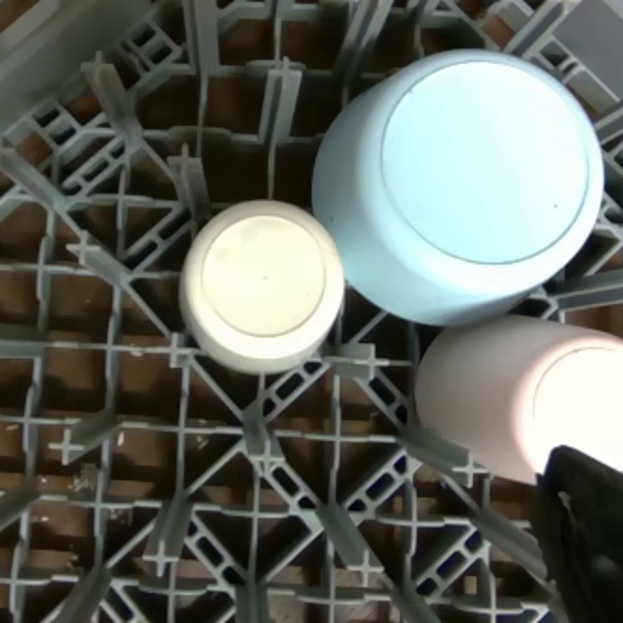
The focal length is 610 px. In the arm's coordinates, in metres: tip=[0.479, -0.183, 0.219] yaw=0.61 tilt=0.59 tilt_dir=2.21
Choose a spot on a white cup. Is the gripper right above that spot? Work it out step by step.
White cup: at (533, 385)
Spot straight below the gripper: (235, 421)
Gap right in the image ≈ 0.109 m
Gap up in the image ≈ 0.019 m
Image right, in the arm's axes = (cos(yaw), sin(yaw)) = (cos(0.61), sin(0.61)) = (0.820, 0.573)
Image up, in the arm's axes = (-sin(yaw), cos(yaw)) = (-0.573, 0.820)
Move = gap right * image right + gap up * image up = 0.109 * (0.820, 0.573) + 0.019 * (-0.573, 0.820) = (0.078, 0.078) m
Goal = tip + move = (0.479, -0.183) + (0.078, 0.078) = (0.557, -0.105) m
Distance to move = sqrt(0.078^2 + 0.078^2) = 0.110 m
Lined up (within 0.02 m)? 0.110 >= 0.02, so no
